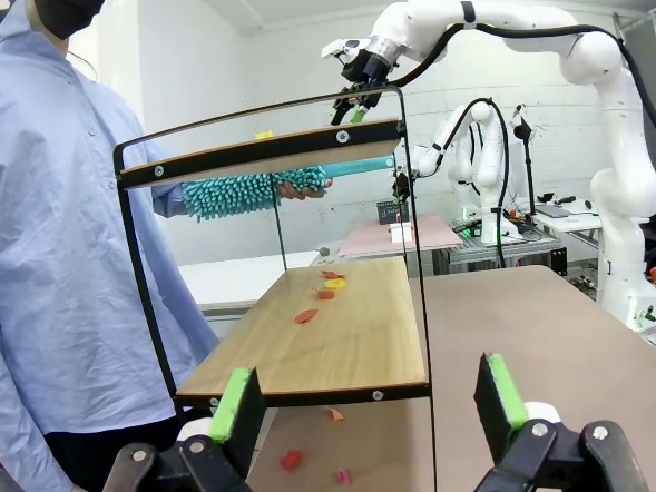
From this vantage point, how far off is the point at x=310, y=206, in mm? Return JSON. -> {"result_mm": 3635}
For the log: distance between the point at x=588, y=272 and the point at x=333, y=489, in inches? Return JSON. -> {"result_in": 141.0}
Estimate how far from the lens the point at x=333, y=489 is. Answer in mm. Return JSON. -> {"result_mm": 370}
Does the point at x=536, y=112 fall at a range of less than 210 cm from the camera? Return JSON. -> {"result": false}
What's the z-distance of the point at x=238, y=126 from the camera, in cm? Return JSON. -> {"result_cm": 316.6}
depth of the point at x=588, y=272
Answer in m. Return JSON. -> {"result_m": 3.090}
